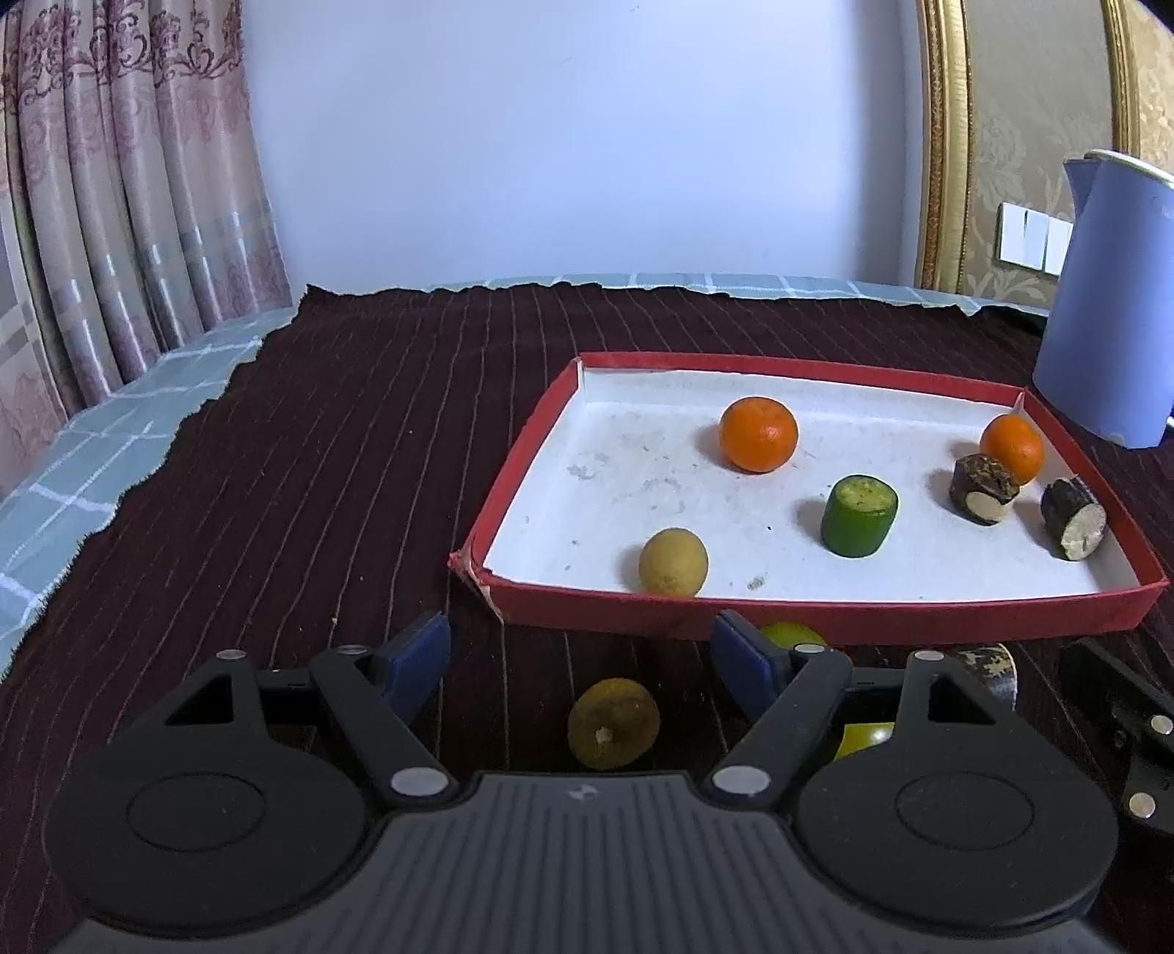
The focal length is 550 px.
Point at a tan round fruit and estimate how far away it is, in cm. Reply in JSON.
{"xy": [673, 561], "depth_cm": 20.5}
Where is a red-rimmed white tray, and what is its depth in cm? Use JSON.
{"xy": [807, 616], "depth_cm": 17.2}
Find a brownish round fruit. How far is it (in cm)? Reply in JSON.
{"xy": [613, 723], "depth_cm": 15.6}
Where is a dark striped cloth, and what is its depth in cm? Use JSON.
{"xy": [330, 477], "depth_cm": 31.2}
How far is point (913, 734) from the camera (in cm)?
6.3
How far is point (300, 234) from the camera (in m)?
0.955
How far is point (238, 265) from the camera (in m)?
0.947
